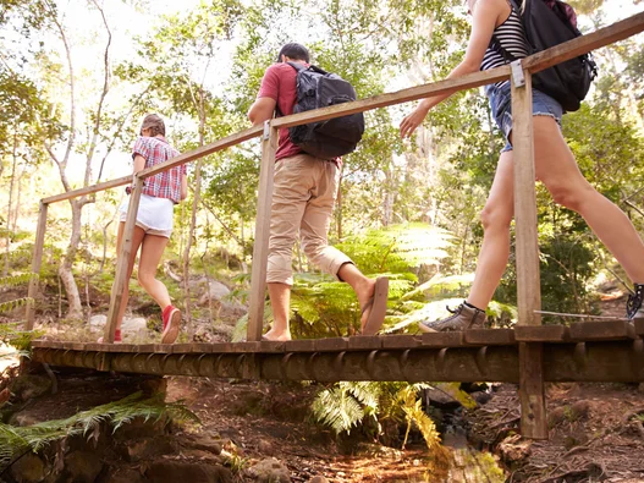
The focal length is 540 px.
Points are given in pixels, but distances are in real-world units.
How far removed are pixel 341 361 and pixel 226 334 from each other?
319 inches

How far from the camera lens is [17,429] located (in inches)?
148

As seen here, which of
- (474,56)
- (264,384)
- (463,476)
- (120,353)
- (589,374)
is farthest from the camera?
(264,384)

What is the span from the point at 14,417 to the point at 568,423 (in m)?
5.97

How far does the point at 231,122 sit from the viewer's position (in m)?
11.3

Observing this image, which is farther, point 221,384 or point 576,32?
point 221,384

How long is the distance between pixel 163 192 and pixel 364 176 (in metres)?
7.91

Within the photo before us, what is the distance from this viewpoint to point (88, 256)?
1346 cm

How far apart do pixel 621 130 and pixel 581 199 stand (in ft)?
28.6

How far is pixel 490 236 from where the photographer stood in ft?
8.11

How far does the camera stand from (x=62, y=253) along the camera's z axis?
40.8 ft

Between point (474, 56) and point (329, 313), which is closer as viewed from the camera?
point (474, 56)

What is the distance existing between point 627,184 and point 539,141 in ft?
37.4

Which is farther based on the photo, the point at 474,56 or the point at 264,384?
the point at 264,384

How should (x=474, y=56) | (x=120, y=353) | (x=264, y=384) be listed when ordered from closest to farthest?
(x=474, y=56) → (x=120, y=353) → (x=264, y=384)

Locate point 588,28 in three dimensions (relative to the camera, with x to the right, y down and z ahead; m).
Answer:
(11.36, -9.07, 23.15)

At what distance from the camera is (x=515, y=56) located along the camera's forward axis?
2.45m

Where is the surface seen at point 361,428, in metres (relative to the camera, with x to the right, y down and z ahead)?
(0.45, 2.17, 6.31)

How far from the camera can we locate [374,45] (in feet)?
34.9

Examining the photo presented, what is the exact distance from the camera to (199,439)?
201 inches

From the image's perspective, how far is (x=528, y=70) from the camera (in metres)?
2.23

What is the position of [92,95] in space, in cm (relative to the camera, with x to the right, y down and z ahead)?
(-740, -469, 1759)

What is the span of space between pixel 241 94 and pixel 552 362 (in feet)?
29.2
